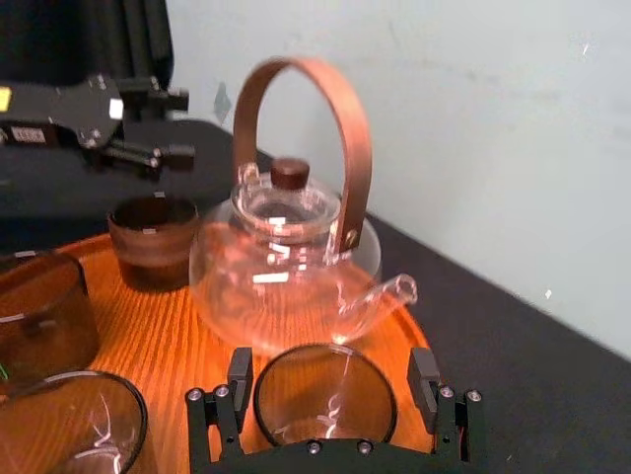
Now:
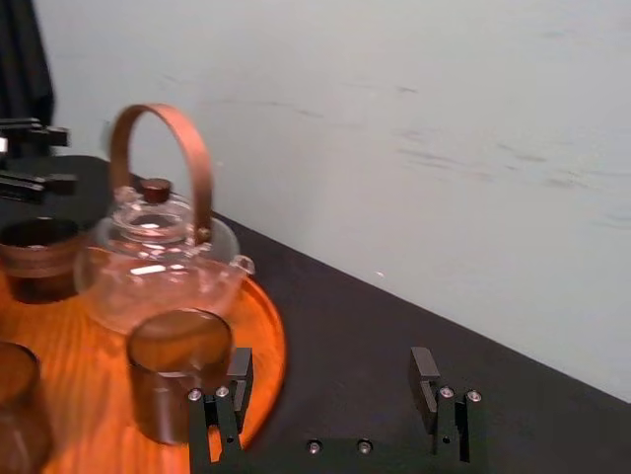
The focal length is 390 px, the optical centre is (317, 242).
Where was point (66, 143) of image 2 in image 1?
[185, 108]
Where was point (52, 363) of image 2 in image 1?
[160, 377]
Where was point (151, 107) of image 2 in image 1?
[298, 62]
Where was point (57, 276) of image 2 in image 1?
[169, 265]
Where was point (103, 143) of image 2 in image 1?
[217, 107]
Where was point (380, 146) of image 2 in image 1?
[586, 123]
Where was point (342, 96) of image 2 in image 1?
[534, 50]
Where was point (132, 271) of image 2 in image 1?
[255, 277]
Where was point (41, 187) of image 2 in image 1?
[157, 162]
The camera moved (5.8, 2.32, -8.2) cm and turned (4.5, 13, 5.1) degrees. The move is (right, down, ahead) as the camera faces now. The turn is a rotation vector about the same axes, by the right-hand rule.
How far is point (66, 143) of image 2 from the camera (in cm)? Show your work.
In image 1: (185, 108)
Lens distortion: small
With the camera's turn undone = (185, 108) rotated by (-4.5, -13, -5.1) degrees = (69, 146)
Shift in x = 69 - 66 = 3 px, too small to triangulate
Depth by eye ≈ 40.4 cm
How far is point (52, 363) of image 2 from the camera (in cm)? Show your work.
In image 1: (160, 377)
Lens distortion: small
With the camera's turn undone = (160, 377) rotated by (-4.5, -13, -5.1) degrees = (54, 453)
Shift in y = 453 - 363 = 90 px
Pixels from centre = 453 - 242 = 211 px
Depth = (focal length × move down - pixels from centre × move ahead) / shift = (390 × 2.32 - 211 × (-8.2)) / 90 = (904.8 - (-1730.2)) / 90 = 2635 / 90 = 29.3 cm
